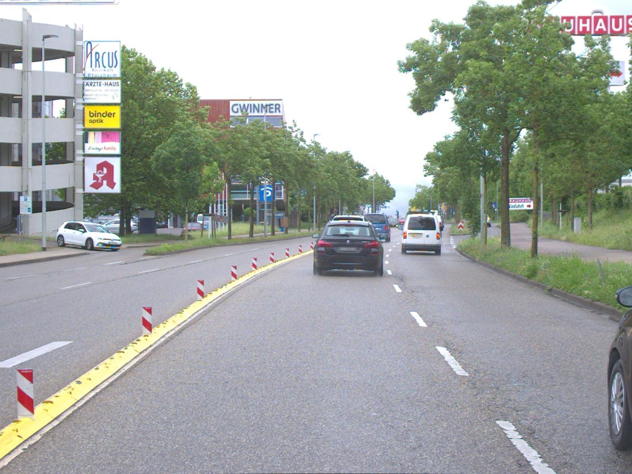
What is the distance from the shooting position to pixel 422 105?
5173 cm

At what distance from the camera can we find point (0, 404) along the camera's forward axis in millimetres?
11331

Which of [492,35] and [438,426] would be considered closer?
[438,426]

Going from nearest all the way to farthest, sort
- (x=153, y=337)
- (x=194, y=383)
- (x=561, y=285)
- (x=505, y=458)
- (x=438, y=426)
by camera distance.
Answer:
(x=505, y=458)
(x=438, y=426)
(x=194, y=383)
(x=153, y=337)
(x=561, y=285)

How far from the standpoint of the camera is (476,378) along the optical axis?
13185 millimetres

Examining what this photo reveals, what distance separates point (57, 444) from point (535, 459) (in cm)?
320

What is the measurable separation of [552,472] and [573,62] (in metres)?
34.0

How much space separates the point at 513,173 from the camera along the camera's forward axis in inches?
1948

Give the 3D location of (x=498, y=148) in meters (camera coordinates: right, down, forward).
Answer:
(7.82, -3.74, 57.82)

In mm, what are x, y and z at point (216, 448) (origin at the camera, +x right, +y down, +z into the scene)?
(-661, 1390, 8970)

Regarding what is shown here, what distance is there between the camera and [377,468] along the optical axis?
841cm

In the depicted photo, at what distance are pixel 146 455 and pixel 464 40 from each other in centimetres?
4274

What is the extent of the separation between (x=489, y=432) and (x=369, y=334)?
26.1 ft

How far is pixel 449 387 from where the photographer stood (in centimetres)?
1239

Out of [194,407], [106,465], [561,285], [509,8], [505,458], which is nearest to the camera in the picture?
[106,465]

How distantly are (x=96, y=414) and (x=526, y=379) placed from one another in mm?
4543

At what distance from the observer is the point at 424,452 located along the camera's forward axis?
29.1ft

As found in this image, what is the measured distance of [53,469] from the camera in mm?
8113

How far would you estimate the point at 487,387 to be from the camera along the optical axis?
1242 centimetres

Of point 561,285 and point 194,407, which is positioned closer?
point 194,407

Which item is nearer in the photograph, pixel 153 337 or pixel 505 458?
pixel 505 458

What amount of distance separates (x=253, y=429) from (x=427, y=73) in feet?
130

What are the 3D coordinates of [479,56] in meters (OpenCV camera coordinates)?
(5.56, -6.11, 45.98)
